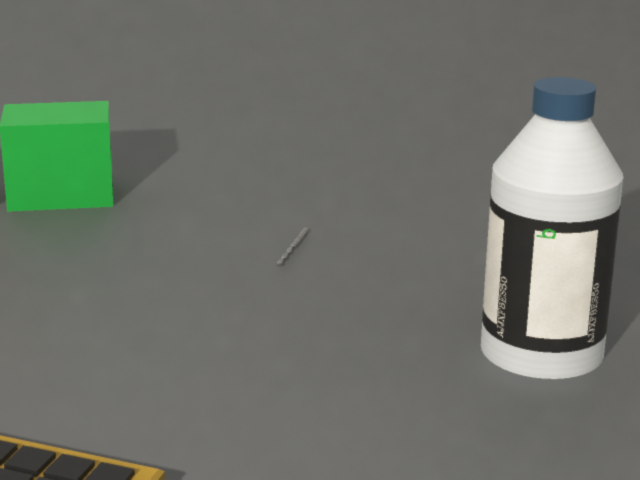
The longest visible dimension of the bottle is 15 cm.
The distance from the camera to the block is 86 cm.
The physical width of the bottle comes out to 6 cm.
